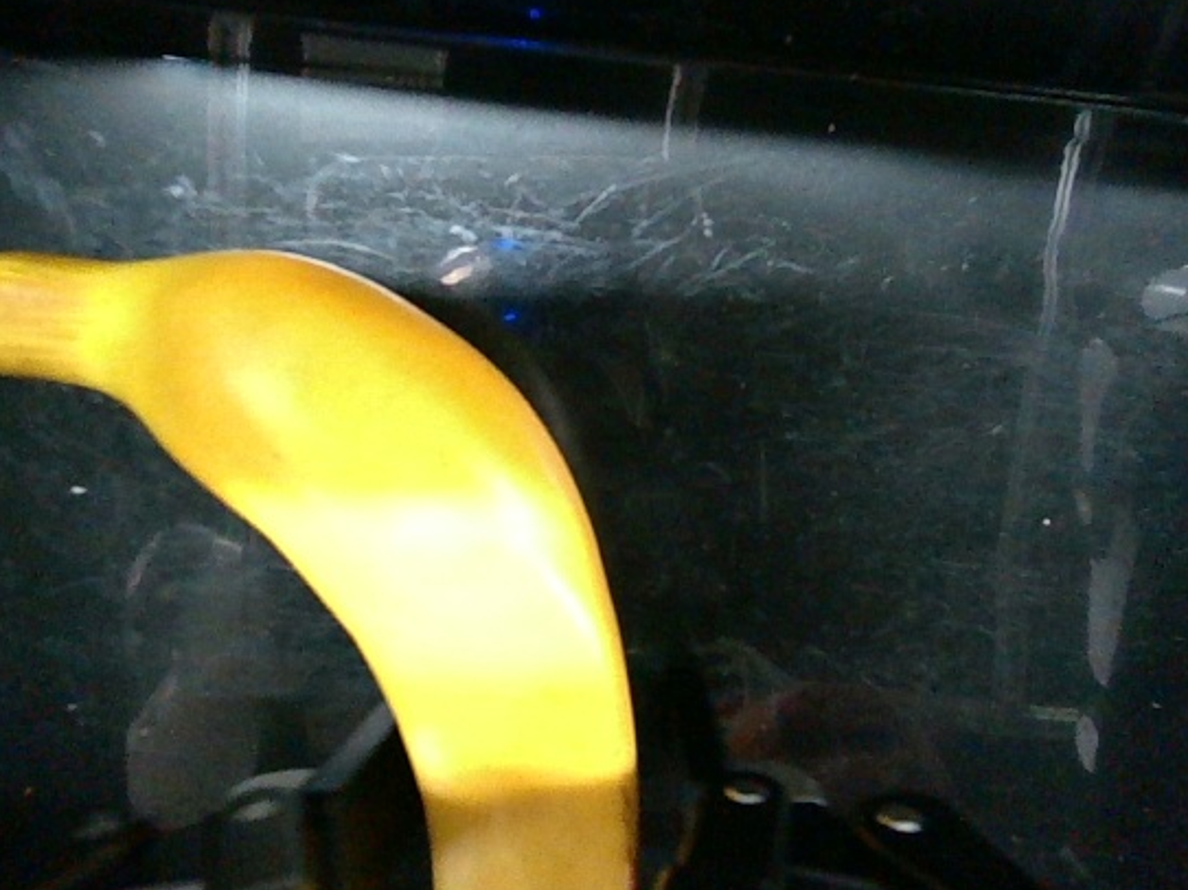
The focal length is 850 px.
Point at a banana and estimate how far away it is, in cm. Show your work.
Pixel: (417, 571)
Edges: (131, 262), (634, 832)
Apparent span = sqrt((634 - 131)^2 + (832 - 262)^2) = 760 px
Physical span ≈ 10.8 cm
Depth = focal length * physical span / apparent span = 850 * 10.8 / 760 = 12.1 cm
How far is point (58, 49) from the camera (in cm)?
12.3
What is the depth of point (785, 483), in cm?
14.7
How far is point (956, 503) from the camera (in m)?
0.150
